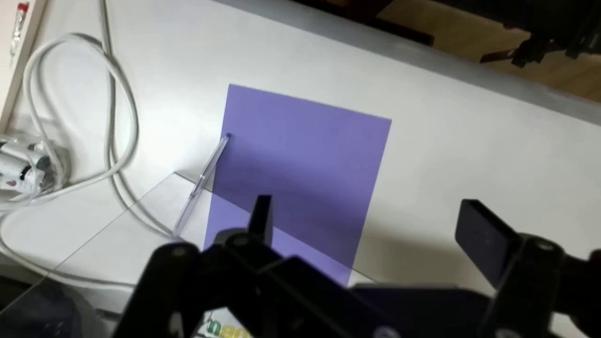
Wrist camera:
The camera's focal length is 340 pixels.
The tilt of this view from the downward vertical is 14 degrees.
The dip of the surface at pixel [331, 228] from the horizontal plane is 0 degrees.
